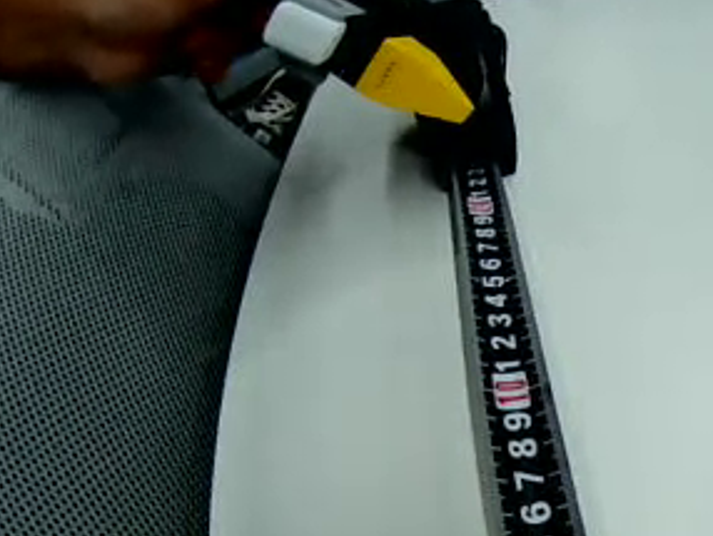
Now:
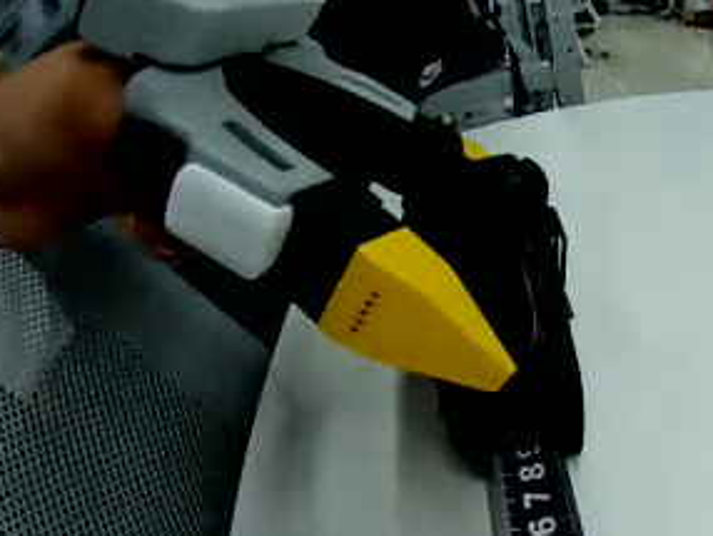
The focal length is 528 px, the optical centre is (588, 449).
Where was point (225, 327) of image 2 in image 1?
[251, 143]
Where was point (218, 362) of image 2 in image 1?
[244, 166]
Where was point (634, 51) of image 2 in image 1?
out of view
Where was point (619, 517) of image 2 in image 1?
[534, 196]
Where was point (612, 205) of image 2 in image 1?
[555, 46]
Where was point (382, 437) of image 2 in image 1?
[375, 182]
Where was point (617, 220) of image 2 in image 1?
[557, 54]
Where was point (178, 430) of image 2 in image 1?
[214, 208]
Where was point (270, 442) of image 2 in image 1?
[288, 203]
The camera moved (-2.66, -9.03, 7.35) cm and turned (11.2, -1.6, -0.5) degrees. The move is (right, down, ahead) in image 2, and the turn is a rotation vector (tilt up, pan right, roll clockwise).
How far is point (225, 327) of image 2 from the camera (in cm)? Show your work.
In image 1: (251, 143)
Lens distortion: too large to triangulate
Depth: about 22.7 cm
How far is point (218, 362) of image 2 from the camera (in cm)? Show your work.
In image 1: (244, 166)
Lens distortion: too large to triangulate
Depth: about 22.2 cm
